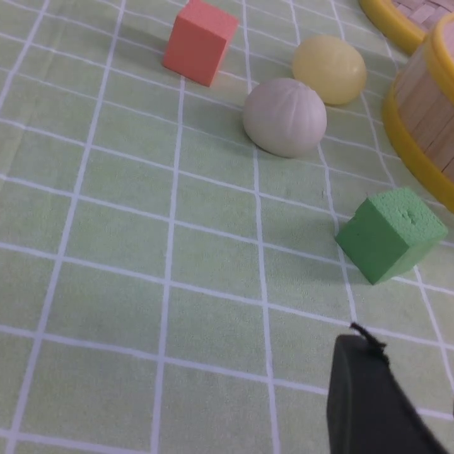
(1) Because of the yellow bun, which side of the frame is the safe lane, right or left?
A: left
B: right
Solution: A
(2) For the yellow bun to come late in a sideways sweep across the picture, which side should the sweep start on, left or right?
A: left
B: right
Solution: A
